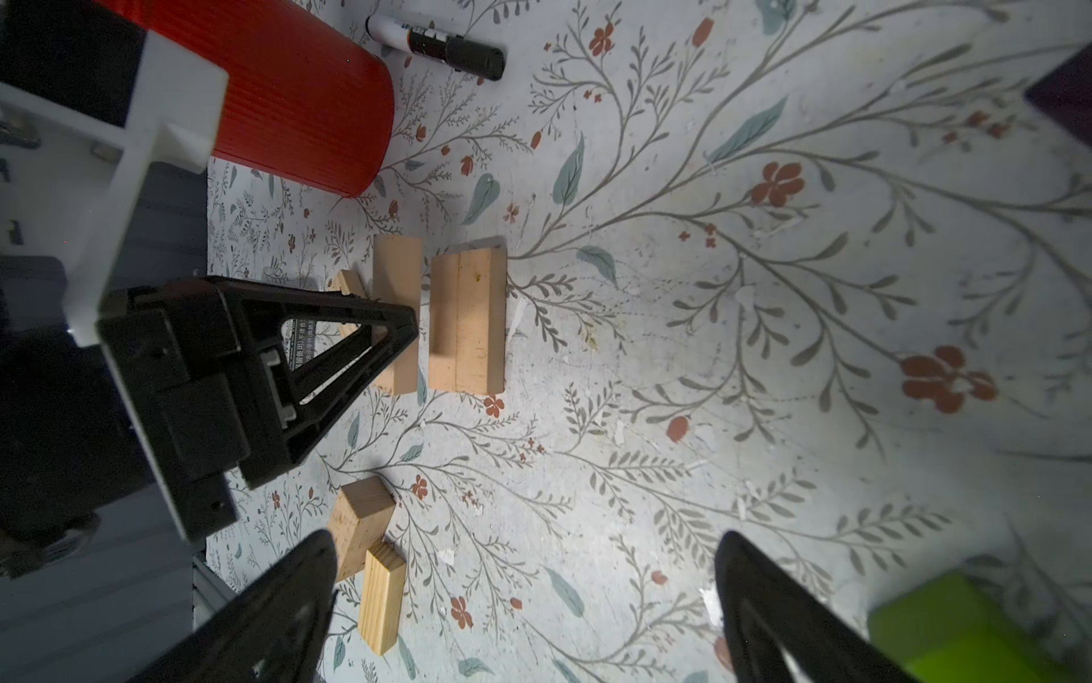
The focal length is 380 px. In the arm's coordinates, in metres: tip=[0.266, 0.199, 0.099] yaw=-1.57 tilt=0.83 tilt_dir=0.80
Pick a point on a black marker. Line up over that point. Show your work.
Black marker: pixel (437, 50)
Going straight down, the gripper lands at: (650, 470)
Error right in the image: about -0.118 m
Error up in the image: about 0.221 m
Image right, in the arm's axes = (cos(yaw), sin(yaw)) = (cos(-1.57), sin(-1.57)) = (0.001, -1.000)
Image up, in the arm's axes = (-sin(yaw), cos(yaw)) = (1.000, 0.001)
Move = error right * image right + error up * image up = -0.118 * (0.001, -1.000) + 0.221 * (1.000, 0.001) = (0.221, 0.118) m
Goal = tip + move = (0.266, 0.199) + (0.221, 0.118) = (0.487, 0.317) m
Distance to move = sqrt(0.221^2 + 0.118^2) = 0.251 m
Lined up already (within 0.02 m)? 0.251 >= 0.02, so no
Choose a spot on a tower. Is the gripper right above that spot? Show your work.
Tower: pixel (467, 319)
Going straight down, the gripper lands at: (650, 470)
Error right in the image: about -0.096 m
Error up in the image: about 0.066 m
Image right, in the arm's axes = (cos(yaw), sin(yaw)) = (cos(-1.57), sin(-1.57)) = (0.001, -1.000)
Image up, in the arm's axes = (-sin(yaw), cos(yaw)) = (1.000, 0.001)
Move = error right * image right + error up * image up = -0.096 * (0.001, -1.000) + 0.066 * (1.000, 0.001) = (0.066, 0.096) m
Goal = tip + move = (0.266, 0.199) + (0.066, 0.096) = (0.332, 0.295) m
Distance to move = sqrt(0.066^2 + 0.096^2) = 0.116 m
Lined up (within 0.02 m)? 0.116 >= 0.02, so no
